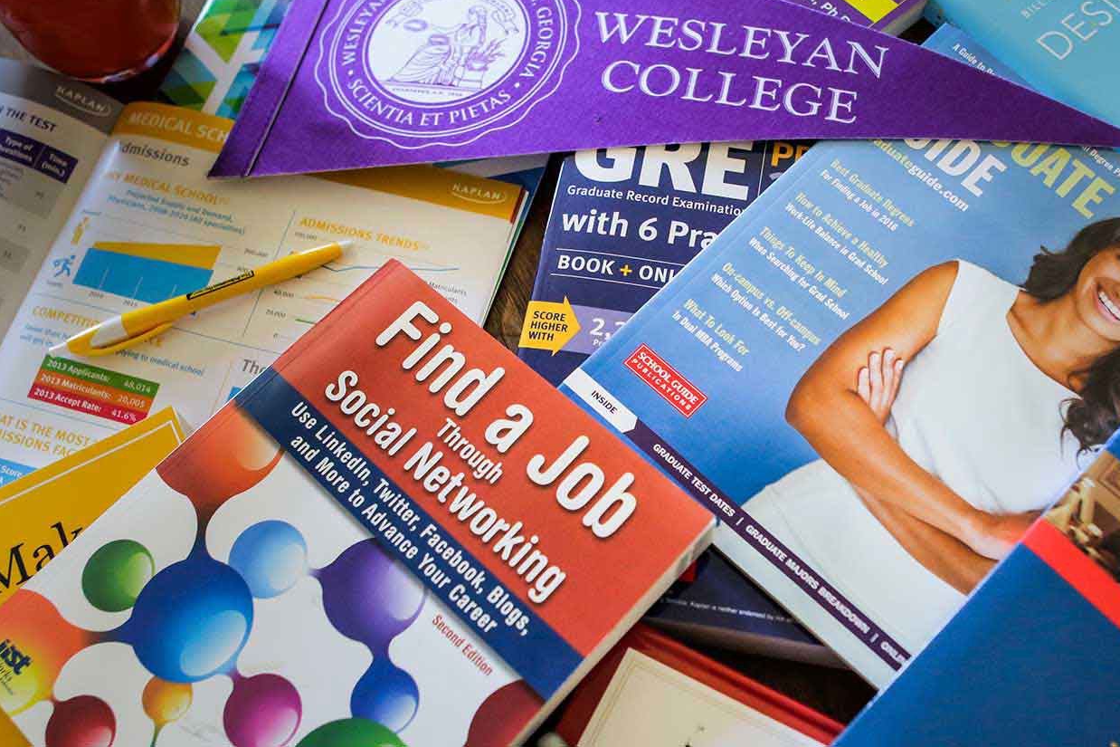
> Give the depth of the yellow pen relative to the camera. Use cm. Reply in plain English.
About 58.5 cm from the camera.
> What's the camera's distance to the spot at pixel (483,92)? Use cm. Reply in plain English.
61.8 cm, roughly.
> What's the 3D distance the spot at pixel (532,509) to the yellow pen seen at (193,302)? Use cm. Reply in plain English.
Best guess: 20.1 cm.
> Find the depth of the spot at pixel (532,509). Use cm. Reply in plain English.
Its depth is about 50.3 cm.
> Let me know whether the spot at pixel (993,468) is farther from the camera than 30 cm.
yes
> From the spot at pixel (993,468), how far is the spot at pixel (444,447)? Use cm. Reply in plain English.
Close to 22.4 cm.
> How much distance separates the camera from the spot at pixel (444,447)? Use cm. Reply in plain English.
About 51.6 cm from the camera.
